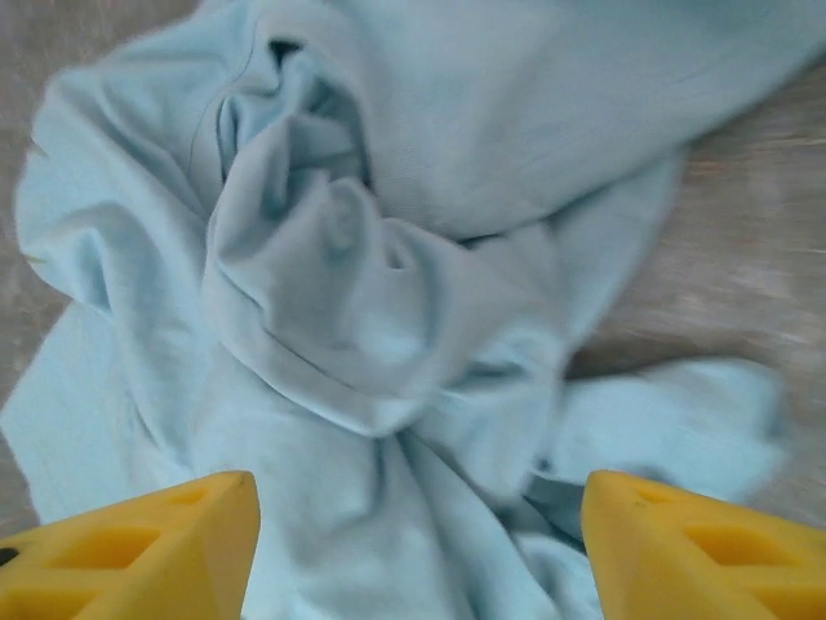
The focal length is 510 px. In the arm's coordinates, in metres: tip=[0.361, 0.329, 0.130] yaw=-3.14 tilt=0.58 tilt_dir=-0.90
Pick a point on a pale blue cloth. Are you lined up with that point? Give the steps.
Pale blue cloth: pixel (340, 229)
Going straight down, the gripper lands at: (503, 414)
Error right in the picture: about -0.043 m
Error up in the picture: about 0.057 m
Picture right, in the arm's axes = (cos(yaw), sin(yaw)) = (cos(-3.14), sin(-3.14)) = (-1.000, -0.002)
Picture up, in the arm's axes = (-sin(yaw), cos(yaw)) = (0.002, -1.000)
Move = error right * picture right + error up * picture up = -0.043 * (-1.000, -0.002) + 0.057 * (0.002, -1.000) = (0.043, -0.057) m
New position = tip + move = (0.361, 0.329) + (0.043, -0.057) = (0.404, 0.272) m
Distance to move = sqrt(0.043^2 + (-0.057)^2) = 0.071 m
Lined up (within 0.02 m)? 0.071 >= 0.02, so no
